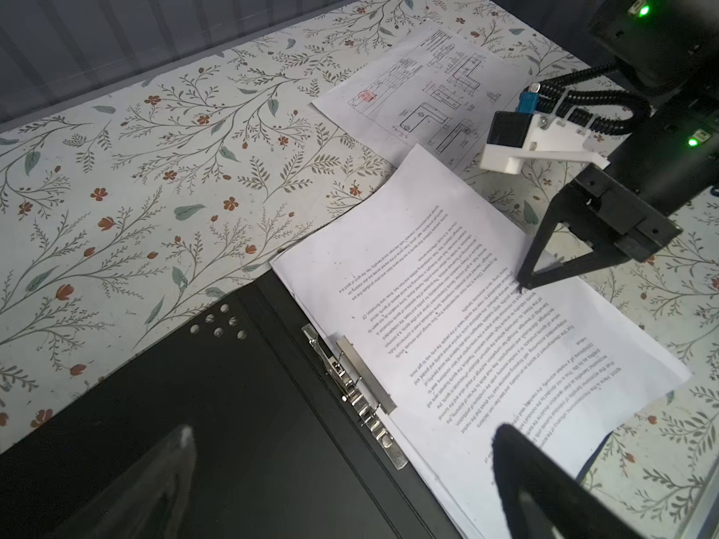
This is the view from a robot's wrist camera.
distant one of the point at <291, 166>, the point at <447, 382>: the point at <291, 166>
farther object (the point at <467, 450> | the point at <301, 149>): the point at <301, 149>
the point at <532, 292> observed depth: 32.4 cm
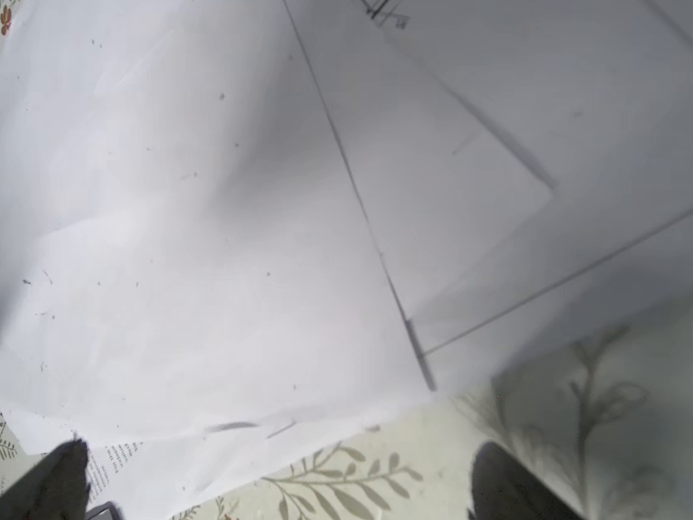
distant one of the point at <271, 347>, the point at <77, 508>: the point at <271, 347>
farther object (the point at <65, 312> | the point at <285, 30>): the point at <65, 312>
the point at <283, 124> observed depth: 12.4 cm
